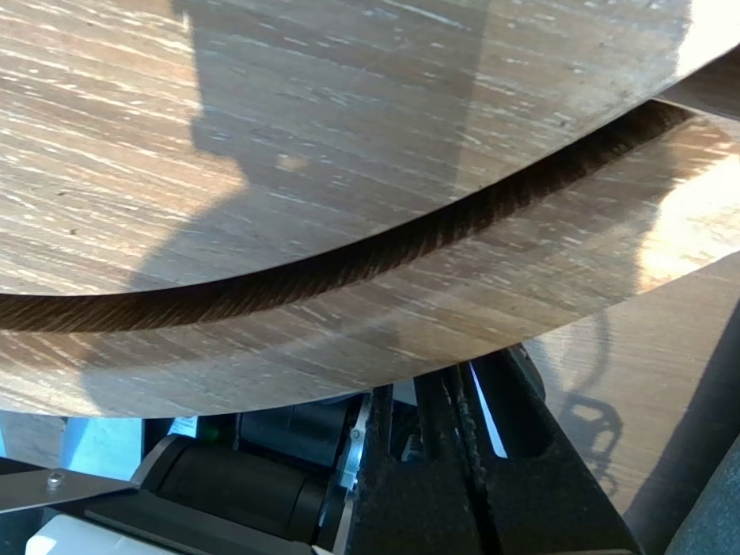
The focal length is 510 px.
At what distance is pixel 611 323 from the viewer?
74.1 centimetres

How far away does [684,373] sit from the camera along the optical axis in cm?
74.4

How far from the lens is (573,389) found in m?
0.793

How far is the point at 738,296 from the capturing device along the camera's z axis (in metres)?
0.689

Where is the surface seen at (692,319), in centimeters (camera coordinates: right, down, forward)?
(44.3, 5.8, 71.4)

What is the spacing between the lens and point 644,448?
0.800m

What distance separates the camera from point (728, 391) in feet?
2.422

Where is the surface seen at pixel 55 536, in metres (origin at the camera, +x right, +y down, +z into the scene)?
(-0.196, 0.162, 0.306)

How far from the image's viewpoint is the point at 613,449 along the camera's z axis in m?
0.812

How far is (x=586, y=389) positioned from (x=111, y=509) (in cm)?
67.7

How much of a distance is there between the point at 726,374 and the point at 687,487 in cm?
20.3

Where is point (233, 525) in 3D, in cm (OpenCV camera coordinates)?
(-9.9, 18.0, 36.4)

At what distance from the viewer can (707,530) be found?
656 millimetres

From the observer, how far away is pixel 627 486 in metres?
0.828
